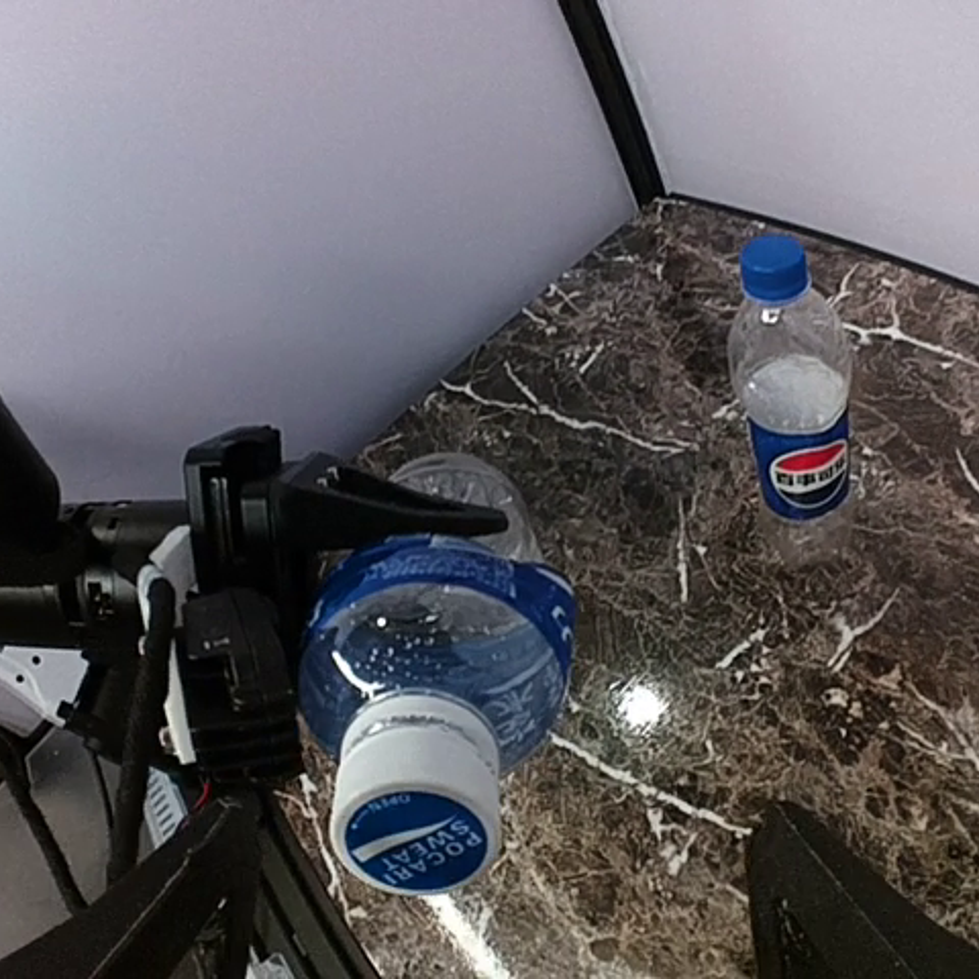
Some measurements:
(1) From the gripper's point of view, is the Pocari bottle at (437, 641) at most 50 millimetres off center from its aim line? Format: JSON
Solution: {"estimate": true}
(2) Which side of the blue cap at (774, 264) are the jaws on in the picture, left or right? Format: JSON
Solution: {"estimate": "left"}
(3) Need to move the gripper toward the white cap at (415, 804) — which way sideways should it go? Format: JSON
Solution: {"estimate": "left"}
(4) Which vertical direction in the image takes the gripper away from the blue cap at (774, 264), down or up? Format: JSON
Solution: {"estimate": "down"}
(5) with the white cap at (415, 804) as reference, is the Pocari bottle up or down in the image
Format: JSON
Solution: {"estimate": "up"}
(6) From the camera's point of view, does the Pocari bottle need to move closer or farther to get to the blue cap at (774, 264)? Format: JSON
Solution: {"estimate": "farther"}
